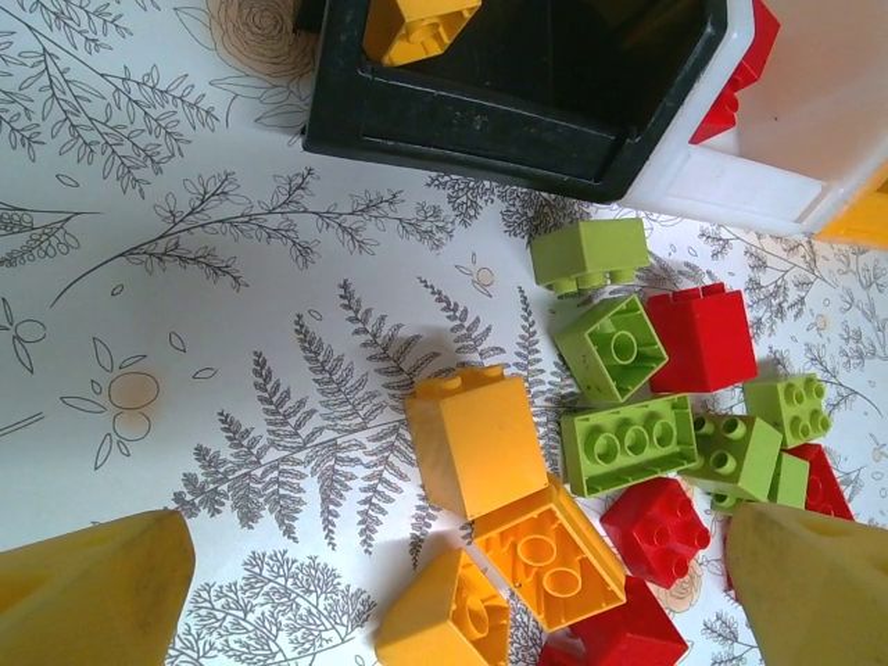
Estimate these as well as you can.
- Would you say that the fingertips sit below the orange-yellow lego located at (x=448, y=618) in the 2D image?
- No.
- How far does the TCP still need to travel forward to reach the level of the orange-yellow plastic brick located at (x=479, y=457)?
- 6.6 centimetres.
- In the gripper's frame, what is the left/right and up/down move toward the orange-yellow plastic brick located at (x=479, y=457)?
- Right: 0.7 centimetres / down: 3.6 centimetres.
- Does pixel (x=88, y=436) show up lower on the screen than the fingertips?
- No.
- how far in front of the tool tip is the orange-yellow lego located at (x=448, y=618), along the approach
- 3.8 centimetres.
